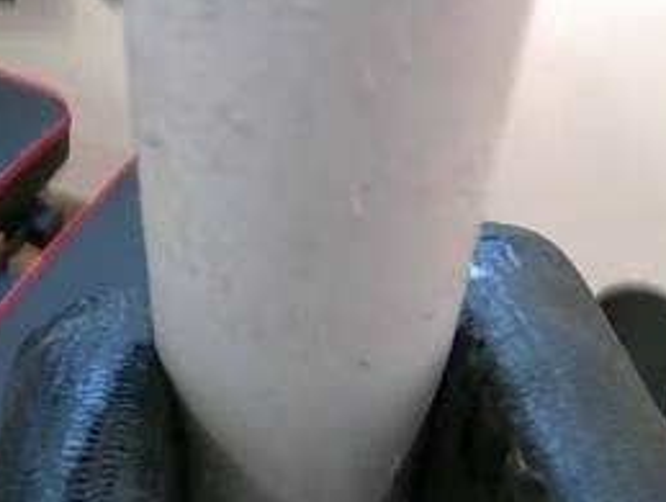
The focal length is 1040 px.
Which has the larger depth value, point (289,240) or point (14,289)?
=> point (14,289)
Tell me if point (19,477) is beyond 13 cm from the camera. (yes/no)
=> no
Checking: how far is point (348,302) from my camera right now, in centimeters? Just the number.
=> 6.4
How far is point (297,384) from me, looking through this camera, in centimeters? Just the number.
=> 6.8
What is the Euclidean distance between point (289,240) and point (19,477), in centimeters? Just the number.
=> 2.3
